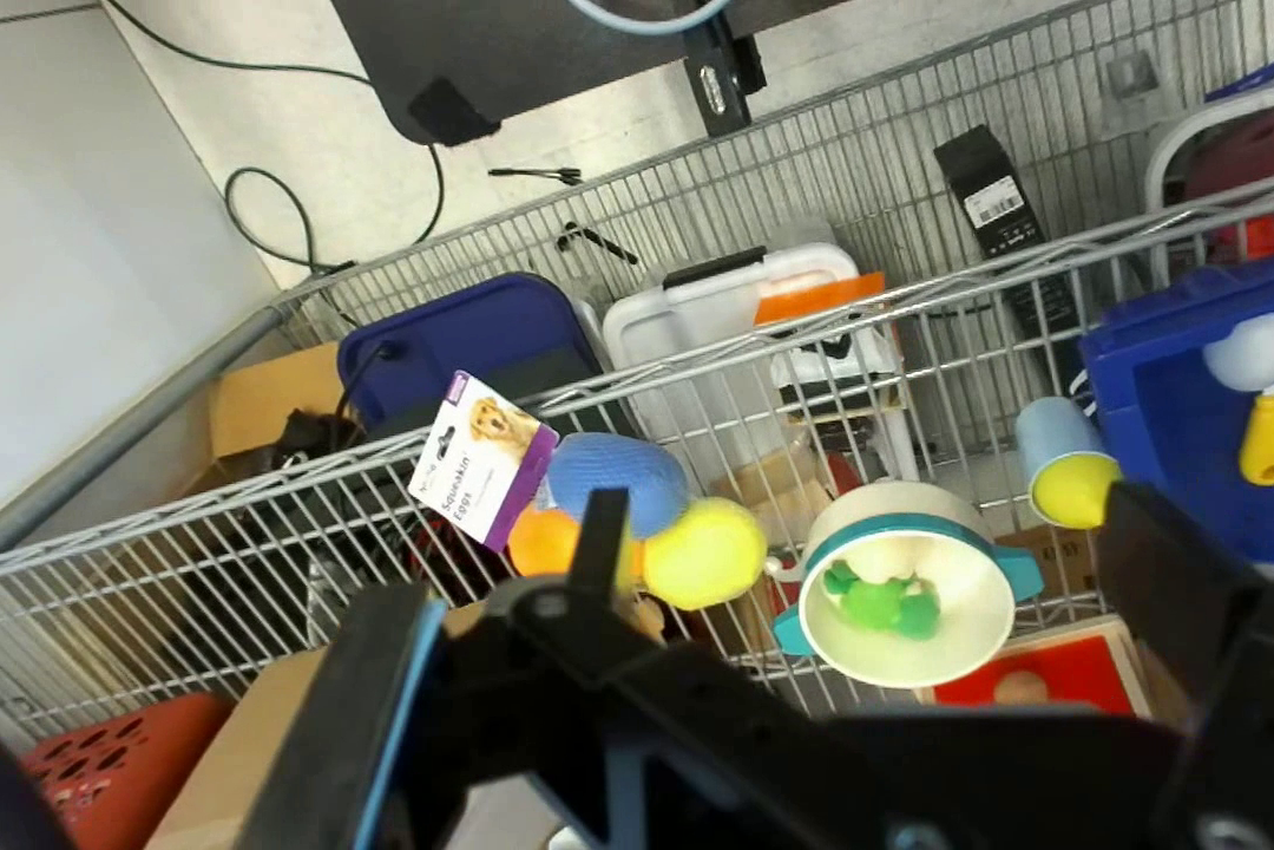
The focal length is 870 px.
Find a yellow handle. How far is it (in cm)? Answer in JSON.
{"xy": [1267, 436], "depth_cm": 45.8}
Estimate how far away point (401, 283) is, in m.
1.256
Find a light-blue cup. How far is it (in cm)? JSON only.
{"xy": [1058, 448], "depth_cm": 44.1}
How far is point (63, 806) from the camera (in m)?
0.633
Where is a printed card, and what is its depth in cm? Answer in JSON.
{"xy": [486, 461], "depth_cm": 53.8}
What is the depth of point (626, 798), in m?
0.096
